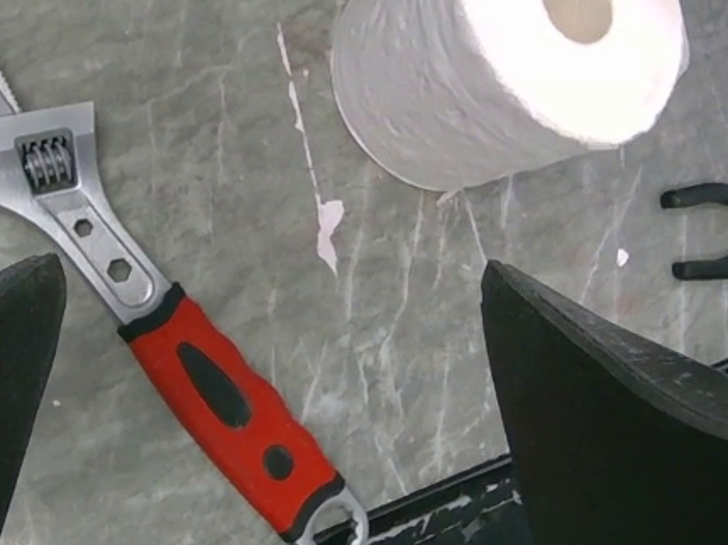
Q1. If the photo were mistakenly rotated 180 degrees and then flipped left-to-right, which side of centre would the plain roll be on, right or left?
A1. right

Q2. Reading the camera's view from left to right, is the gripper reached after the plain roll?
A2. no

